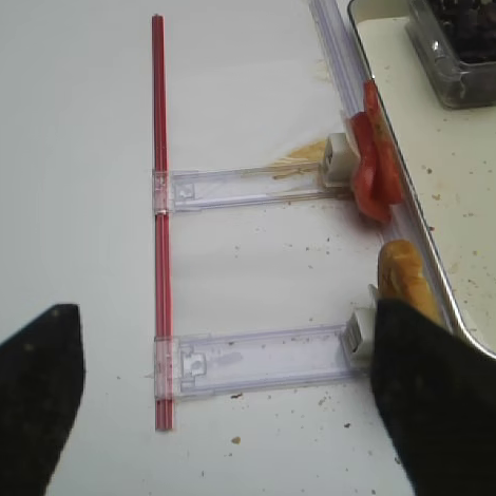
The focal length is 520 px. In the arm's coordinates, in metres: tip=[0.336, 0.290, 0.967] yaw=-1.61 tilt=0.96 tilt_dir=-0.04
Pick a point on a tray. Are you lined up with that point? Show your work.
Tray: pixel (469, 158)
Going straight down, the gripper lands at: (223, 471)
Error right in the picture ≈ 0.193 m
Error up in the picture ≈ 0.218 m
Picture right, in the arm's axes = (cos(yaw), sin(yaw)) = (cos(-1.61), sin(-1.61)) = (-0.039, -0.999)
Picture up, in the arm's axes = (-sin(yaw), cos(yaw)) = (0.999, -0.039)
Move = error right · picture right + error up · picture up = 0.193 · (-0.039, -0.999) + 0.218 · (0.999, -0.039) = (0.210, -0.201) m
Target = tip + move = (0.336, 0.290) + (0.210, -0.201) = (0.546, 0.089) m
Distance to move = √(0.210² + (-0.201)²) = 0.291 m
Lined up (within 0.02 m)? 0.291 ≥ 0.02, so no
